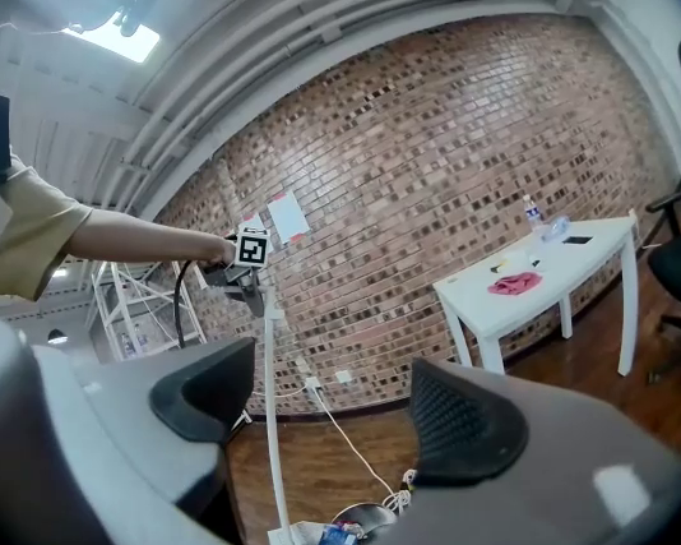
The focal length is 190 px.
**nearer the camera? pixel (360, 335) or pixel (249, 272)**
pixel (249, 272)

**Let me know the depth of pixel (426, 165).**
about 94.6 cm

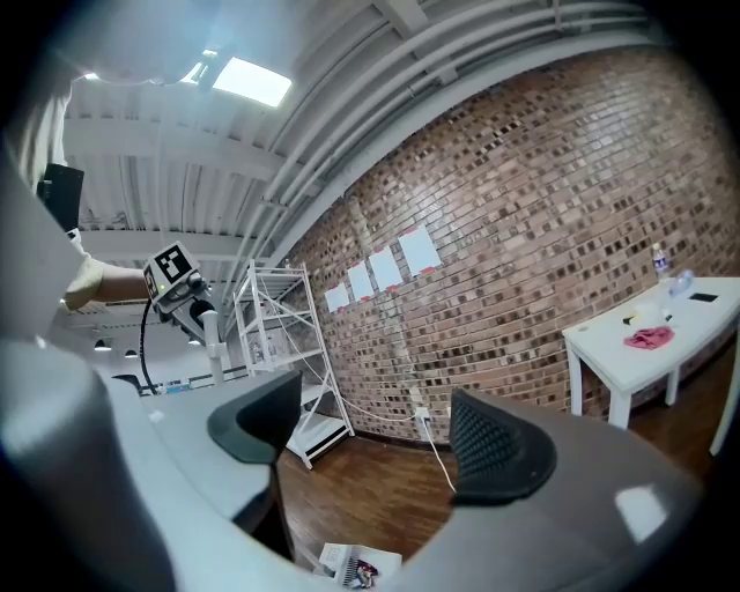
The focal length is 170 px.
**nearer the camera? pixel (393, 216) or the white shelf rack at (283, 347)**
pixel (393, 216)

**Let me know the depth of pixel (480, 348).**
about 90.0 cm

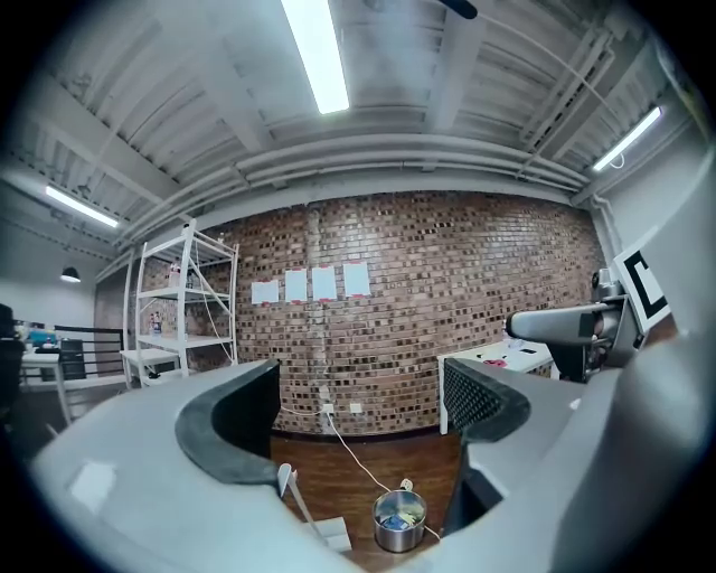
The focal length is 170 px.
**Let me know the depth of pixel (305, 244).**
about 156.5 cm

